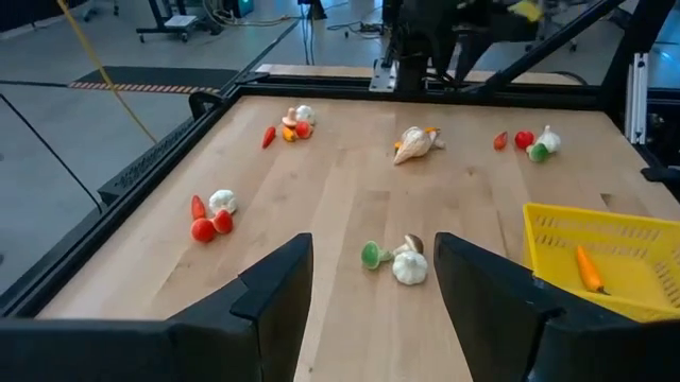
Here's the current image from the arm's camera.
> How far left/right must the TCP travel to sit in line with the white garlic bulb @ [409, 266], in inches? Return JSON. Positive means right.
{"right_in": 2.3}
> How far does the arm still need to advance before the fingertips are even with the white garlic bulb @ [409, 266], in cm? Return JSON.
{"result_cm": 21.5}
